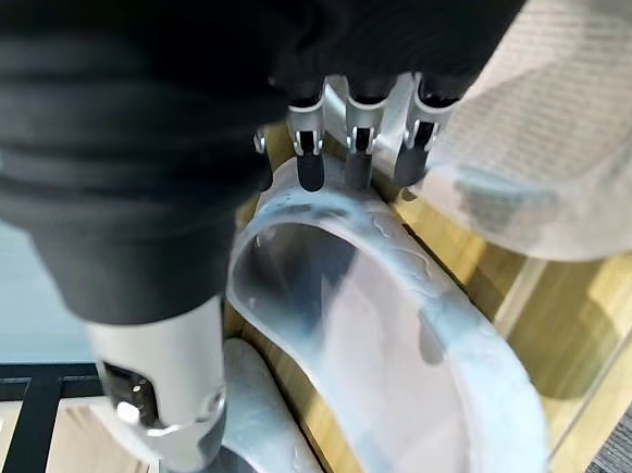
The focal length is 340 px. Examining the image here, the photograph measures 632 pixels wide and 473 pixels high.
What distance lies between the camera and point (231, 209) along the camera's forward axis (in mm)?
60

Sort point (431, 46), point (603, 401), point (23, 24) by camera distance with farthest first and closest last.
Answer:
point (603, 401), point (431, 46), point (23, 24)

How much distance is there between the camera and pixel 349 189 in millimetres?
187

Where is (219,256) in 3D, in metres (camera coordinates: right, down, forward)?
(-0.019, 0.004, 0.064)

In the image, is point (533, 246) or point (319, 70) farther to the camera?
point (533, 246)

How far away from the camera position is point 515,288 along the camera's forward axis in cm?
15.1

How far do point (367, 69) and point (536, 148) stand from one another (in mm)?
102

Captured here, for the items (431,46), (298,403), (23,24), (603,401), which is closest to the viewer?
(23,24)

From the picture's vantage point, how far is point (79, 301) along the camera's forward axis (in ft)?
0.19

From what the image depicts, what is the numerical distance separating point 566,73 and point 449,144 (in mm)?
45

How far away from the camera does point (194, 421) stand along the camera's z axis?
0.07 meters

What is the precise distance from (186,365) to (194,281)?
0.79 inches

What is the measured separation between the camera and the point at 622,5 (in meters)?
0.12

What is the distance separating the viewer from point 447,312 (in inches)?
6.20

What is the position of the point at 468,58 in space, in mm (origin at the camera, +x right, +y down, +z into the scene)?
(30, -35, 72)

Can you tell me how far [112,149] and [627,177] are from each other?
14.8 centimetres

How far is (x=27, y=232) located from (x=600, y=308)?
17.2cm

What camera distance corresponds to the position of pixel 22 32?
41 mm

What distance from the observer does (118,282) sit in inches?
2.23

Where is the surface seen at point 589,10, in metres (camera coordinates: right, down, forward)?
(0.092, -0.076, 0.123)

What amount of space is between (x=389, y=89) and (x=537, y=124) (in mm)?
67

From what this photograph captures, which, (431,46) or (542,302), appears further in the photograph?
(542,302)
